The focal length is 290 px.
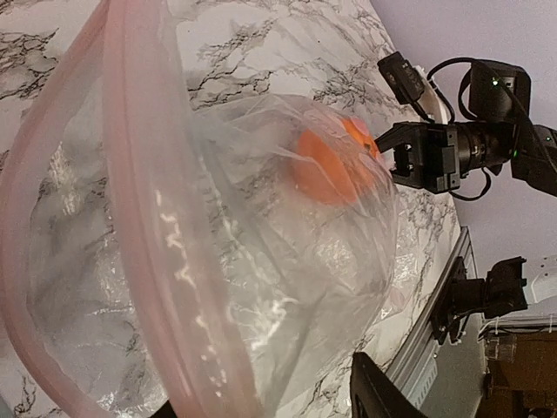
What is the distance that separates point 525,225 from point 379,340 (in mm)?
489

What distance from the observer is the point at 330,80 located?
32.8 centimetres

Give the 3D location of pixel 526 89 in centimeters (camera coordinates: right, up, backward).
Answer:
(24.9, 12.9, -21.2)

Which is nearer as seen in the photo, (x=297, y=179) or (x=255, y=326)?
(x=255, y=326)

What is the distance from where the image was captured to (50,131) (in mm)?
135

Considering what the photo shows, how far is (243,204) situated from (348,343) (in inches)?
6.78

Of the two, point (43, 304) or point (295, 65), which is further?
point (295, 65)

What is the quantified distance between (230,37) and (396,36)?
0.481 m

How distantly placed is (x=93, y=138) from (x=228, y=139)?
101 millimetres

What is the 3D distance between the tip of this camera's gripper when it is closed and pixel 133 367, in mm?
115

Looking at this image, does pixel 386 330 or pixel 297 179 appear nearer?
pixel 297 179

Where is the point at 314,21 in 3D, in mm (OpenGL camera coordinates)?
(41, 260, -336)

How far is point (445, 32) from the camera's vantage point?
0.467 metres

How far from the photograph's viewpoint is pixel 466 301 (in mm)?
420

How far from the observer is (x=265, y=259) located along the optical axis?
0.218 metres

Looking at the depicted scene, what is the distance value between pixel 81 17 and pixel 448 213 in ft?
2.065

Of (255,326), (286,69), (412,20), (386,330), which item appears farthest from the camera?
(412,20)

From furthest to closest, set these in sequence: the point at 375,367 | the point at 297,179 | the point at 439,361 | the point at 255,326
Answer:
the point at 439,361 → the point at 297,179 → the point at 255,326 → the point at 375,367

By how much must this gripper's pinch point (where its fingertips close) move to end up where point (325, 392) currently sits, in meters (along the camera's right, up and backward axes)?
(0.038, -0.114, -0.148)

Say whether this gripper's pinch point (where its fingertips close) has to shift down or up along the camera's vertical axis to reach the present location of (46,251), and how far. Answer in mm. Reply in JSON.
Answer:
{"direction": "up", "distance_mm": 33}

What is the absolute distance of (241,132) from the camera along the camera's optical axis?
0.226 meters

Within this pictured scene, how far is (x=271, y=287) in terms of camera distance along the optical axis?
217 mm

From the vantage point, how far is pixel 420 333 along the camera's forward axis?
0.377 meters

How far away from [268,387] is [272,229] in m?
0.124

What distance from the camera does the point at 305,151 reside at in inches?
9.85

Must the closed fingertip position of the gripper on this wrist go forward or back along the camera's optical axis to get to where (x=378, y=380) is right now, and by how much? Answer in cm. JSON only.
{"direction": "back", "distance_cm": 2.2}

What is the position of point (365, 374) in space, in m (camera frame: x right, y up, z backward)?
(0.024, -0.047, -0.076)
